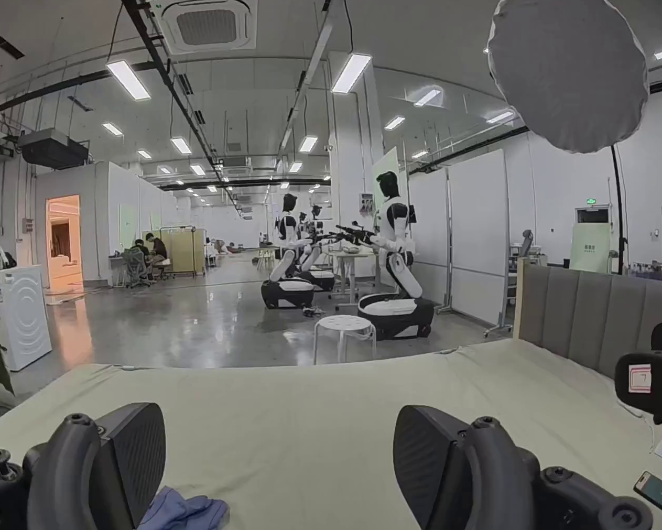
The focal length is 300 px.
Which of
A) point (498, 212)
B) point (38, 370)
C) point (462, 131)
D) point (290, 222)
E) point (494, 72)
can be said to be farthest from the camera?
point (462, 131)

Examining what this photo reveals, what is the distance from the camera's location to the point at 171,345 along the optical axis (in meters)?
2.478

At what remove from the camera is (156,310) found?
3876 millimetres

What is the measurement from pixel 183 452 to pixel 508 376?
103.0 cm

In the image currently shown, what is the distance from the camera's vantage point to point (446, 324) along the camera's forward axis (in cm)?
317.9

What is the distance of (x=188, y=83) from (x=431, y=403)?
8104 millimetres

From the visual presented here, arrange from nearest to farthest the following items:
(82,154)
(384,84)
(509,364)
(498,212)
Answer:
(509,364) < (498,212) < (82,154) < (384,84)

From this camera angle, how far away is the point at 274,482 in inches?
18.54

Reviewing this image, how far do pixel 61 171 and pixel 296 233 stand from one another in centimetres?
641.1

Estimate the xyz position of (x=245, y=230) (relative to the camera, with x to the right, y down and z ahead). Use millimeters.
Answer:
(-2279, -948, 7751)

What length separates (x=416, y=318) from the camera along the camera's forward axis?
2.681 meters

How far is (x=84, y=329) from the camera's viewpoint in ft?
8.784

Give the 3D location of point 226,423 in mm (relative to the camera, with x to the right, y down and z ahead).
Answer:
(-256, 410, 658)

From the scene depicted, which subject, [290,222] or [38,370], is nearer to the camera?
[38,370]

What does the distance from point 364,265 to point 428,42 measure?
518.5cm

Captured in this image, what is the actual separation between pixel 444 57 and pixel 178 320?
25.565 feet

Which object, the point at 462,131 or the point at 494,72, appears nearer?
the point at 494,72

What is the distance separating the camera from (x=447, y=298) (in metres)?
3.677

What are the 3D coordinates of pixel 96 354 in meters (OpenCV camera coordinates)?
(-2.092, 0.815, 2.037)

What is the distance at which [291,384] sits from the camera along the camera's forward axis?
92.3 cm

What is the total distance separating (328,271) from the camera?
18.062 feet

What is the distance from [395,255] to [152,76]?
21.906 ft

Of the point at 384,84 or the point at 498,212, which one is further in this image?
the point at 384,84
